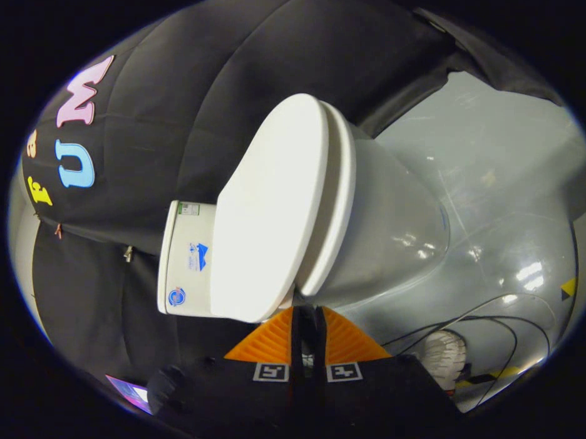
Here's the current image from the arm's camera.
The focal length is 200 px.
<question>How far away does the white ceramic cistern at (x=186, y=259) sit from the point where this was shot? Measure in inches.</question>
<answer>18.6 in</answer>
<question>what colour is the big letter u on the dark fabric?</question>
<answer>light blue</answer>
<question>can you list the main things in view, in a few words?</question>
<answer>toilet, black fabric, colourful letters, orange gripper fingers, cables</answer>
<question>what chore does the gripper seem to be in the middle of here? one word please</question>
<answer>cleaning</answer>
